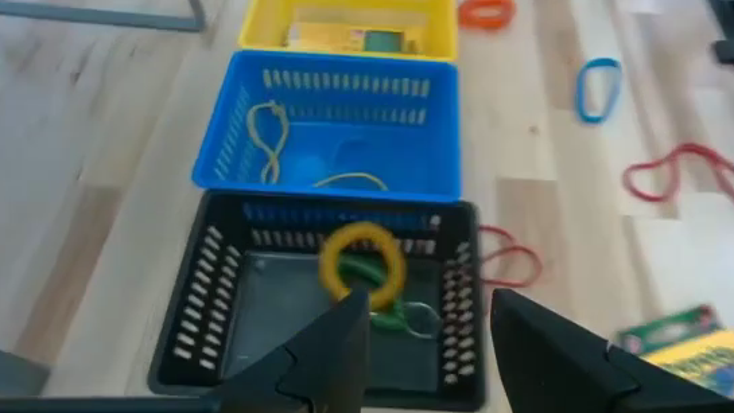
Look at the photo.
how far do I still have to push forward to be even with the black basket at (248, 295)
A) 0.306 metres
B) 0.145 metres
B)
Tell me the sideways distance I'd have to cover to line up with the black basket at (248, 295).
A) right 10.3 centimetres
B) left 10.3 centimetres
B)
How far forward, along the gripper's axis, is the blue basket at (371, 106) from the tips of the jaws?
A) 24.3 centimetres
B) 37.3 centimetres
A)
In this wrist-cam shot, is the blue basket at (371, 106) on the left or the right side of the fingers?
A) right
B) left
B)
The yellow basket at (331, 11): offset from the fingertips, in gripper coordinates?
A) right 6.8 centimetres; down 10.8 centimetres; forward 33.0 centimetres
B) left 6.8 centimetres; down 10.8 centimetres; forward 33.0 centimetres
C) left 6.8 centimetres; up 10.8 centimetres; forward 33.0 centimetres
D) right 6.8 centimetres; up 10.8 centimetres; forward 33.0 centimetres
C)
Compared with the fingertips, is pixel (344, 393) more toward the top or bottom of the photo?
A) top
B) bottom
B)
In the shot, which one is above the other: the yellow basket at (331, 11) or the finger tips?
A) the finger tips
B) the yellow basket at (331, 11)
B)
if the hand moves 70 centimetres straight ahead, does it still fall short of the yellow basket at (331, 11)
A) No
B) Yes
A)
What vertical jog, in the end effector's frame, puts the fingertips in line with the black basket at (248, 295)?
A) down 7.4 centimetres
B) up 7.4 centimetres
A)
